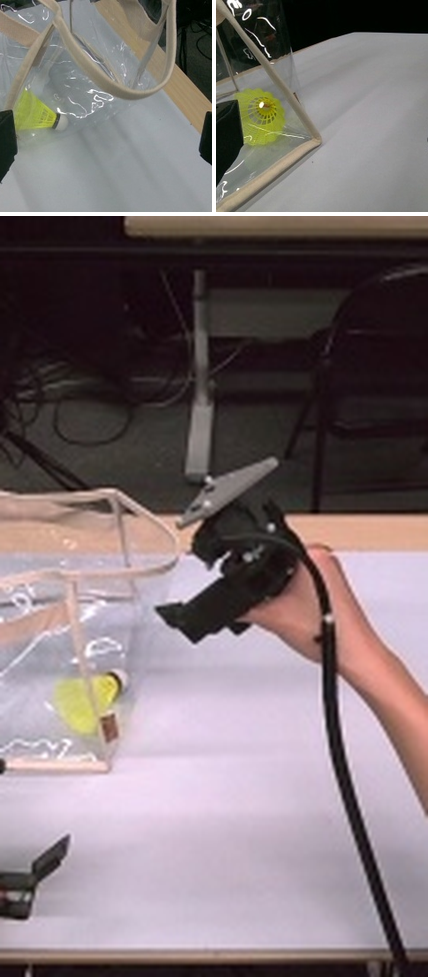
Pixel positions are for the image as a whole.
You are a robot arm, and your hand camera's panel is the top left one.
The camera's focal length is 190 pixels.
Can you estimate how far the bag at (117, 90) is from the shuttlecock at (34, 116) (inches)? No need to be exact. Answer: 7in
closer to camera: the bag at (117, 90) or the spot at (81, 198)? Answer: The bag at (117, 90)
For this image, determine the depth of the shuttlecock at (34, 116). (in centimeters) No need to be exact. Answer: 26cm
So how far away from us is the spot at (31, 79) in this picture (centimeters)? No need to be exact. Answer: 34cm
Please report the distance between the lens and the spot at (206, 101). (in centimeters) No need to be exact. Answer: 42cm
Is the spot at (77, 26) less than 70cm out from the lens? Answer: Yes
